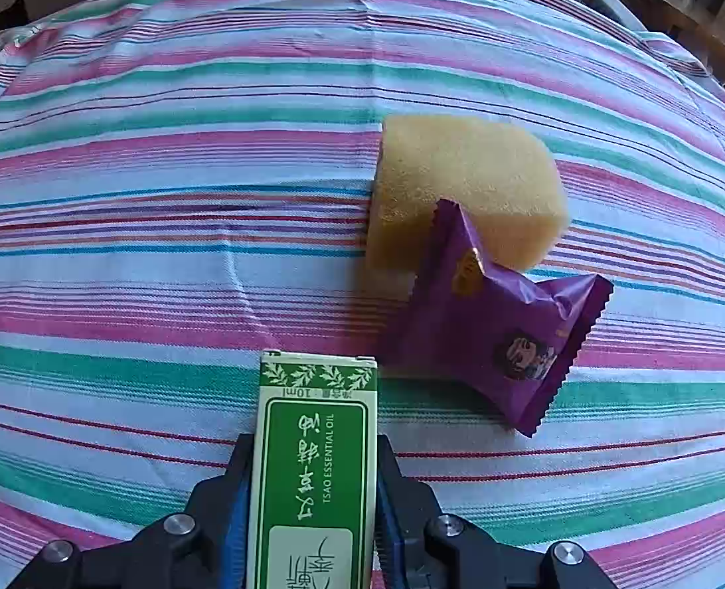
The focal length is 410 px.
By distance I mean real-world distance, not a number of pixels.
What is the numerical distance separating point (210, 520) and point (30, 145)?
238 mm

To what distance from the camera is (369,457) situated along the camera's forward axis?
0.093 metres

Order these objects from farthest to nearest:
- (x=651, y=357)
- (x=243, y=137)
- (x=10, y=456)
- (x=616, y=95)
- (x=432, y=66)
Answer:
(x=616, y=95), (x=432, y=66), (x=243, y=137), (x=651, y=357), (x=10, y=456)

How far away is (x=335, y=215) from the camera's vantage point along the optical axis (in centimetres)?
16.2

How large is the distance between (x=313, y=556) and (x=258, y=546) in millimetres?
13

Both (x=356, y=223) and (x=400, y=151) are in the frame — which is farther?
(x=356, y=223)

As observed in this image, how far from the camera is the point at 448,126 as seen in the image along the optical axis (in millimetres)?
141

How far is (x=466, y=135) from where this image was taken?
0.140m

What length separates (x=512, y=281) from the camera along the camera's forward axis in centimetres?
11.2

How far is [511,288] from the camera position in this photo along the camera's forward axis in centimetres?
11.0

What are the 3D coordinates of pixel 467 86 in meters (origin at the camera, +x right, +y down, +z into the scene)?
(0.064, -0.122, 0.212)

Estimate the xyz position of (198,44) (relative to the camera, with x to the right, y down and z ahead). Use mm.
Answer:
(-100, -169, 217)

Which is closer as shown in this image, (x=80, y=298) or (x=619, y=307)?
(x=80, y=298)

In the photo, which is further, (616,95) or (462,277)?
(616,95)

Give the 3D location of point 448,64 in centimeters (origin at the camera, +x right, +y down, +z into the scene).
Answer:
(5.7, -14.3, 22.1)

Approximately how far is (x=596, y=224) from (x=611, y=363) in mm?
71

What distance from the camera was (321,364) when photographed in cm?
10.4

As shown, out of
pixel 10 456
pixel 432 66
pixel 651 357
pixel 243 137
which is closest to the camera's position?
pixel 10 456

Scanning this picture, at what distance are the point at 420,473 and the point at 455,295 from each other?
0.056 m

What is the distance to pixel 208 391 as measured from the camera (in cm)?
12.5

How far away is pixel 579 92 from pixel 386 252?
8.55 inches

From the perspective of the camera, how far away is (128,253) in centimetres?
14.6

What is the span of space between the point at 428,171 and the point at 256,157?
8.4 cm
